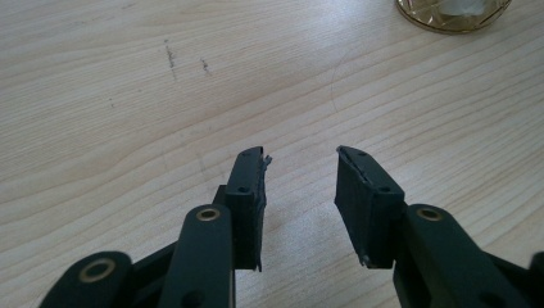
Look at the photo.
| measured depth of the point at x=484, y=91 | 16 centimeters. |
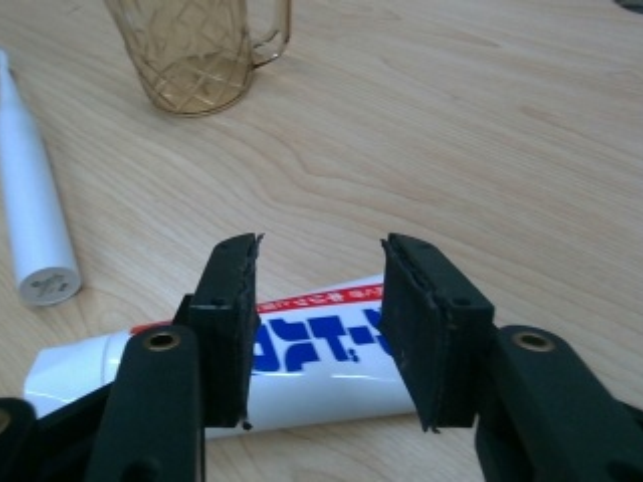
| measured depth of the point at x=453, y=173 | 23 centimeters. |
